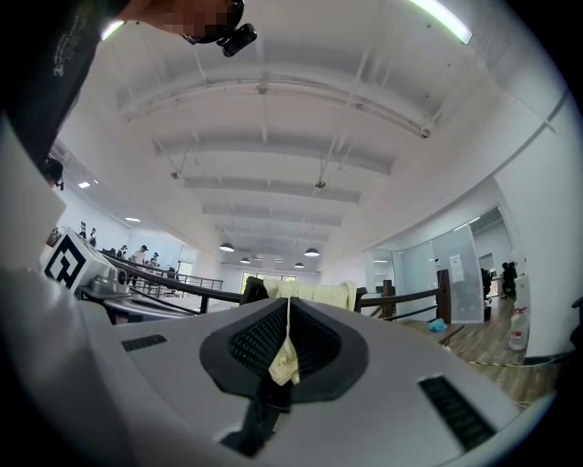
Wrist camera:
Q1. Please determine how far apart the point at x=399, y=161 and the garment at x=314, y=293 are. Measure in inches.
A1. Roughly 133.6 in

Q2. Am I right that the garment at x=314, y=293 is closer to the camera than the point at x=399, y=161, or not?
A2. Yes

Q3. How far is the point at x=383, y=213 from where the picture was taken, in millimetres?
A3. Roughly 2856 mm

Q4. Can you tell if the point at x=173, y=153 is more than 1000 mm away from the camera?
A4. Yes

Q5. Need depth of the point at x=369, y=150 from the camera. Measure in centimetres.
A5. Roughly 226.4 cm

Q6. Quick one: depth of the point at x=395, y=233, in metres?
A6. Roughly 2.495 m

